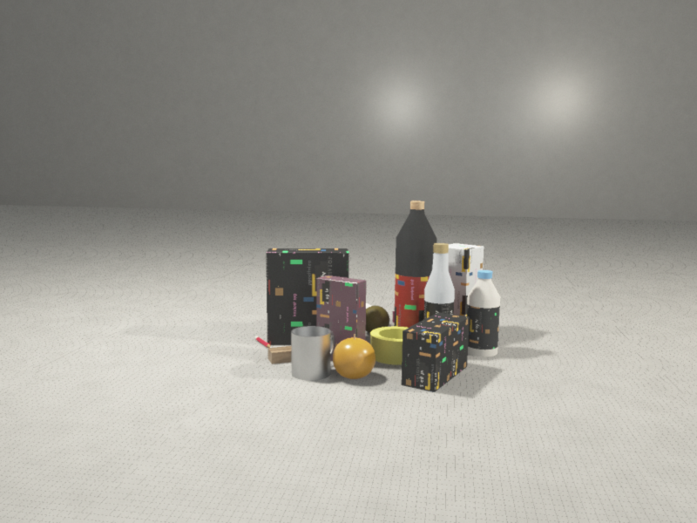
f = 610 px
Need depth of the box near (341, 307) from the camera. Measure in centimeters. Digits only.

118.4

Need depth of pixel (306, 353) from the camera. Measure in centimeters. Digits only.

109.9

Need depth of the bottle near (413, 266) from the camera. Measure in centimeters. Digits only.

127.9

